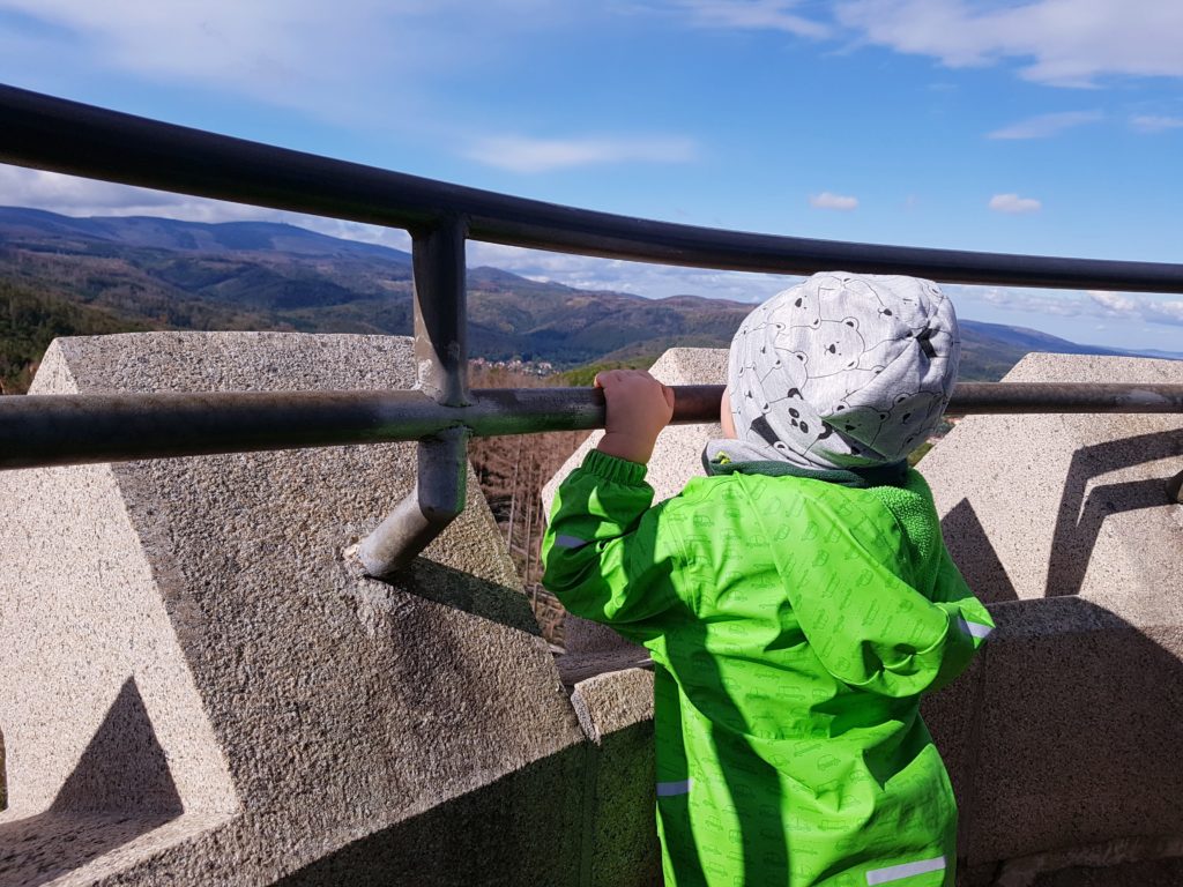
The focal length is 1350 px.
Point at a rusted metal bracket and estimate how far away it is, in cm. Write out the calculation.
Location: (446, 392)
Opposite edges: (403, 565), (456, 217)
Size in pixels = √((456 − 403)² + (565 − 217)²) = 352 px
Actual size ≈ 27.6 cm
Depth = focal length × actual size ÷ size in pixels = 1350 × 27.6 ÷ 352 = 105.9 cm
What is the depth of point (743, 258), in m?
1.267
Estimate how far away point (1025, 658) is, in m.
1.625
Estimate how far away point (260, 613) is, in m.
1.061
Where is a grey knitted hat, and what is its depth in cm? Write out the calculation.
Location: (842, 373)
Opposite edges: (709, 446), (955, 323)
Size in pixels = √((955 − 709)² + (446 − 323)²) = 275 px
Actual size ≈ 23.0 cm
Depth = focal length × actual size ÷ size in pixels = 1350 × 23.0 ÷ 275 = 112.9 cm
